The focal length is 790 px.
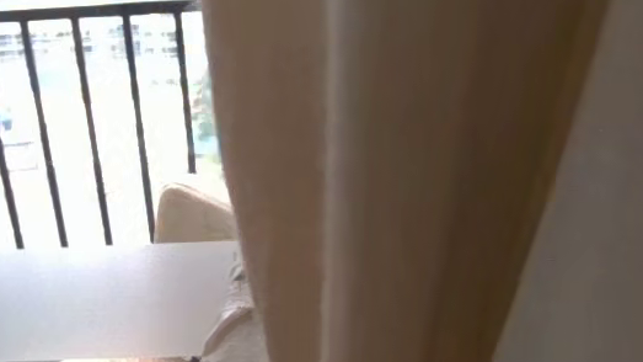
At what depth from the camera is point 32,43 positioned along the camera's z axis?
176.1 cm

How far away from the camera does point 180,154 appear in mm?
1825

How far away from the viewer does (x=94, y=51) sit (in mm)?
1756

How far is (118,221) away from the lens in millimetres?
1899

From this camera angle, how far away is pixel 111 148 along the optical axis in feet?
6.008
